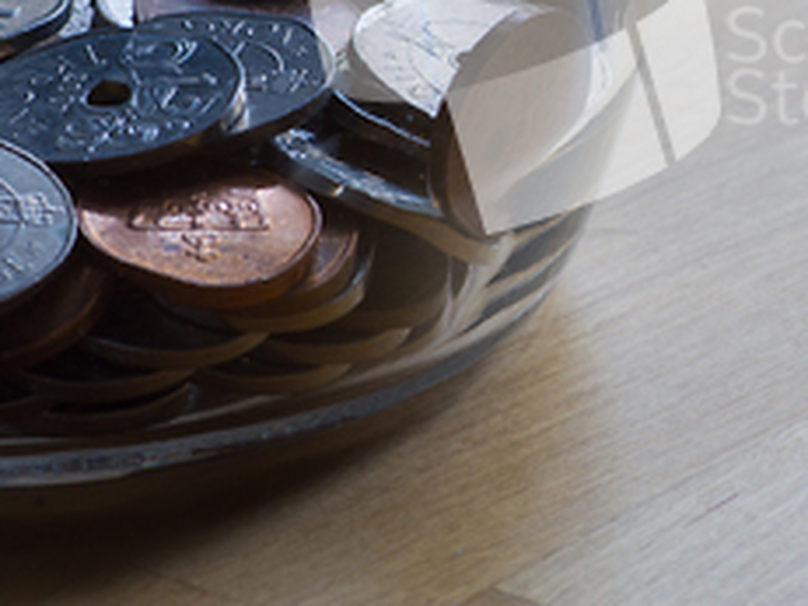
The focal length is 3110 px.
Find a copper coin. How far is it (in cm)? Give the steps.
Position in the image: (204, 232)
Edges: (78, 218), (316, 243)
Apparent size = √((316 − 78)² + (243 − 218)²) = 239 px
True size ≈ 1.8 cm
Distance from the camera = focal length × true size / apparent size = 3110 × 1.8 / 239 = 23.4 cm
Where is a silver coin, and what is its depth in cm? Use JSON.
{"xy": [113, 99], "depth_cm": 24.4}
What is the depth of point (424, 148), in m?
0.245
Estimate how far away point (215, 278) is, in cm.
22.7
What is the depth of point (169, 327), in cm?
23.1
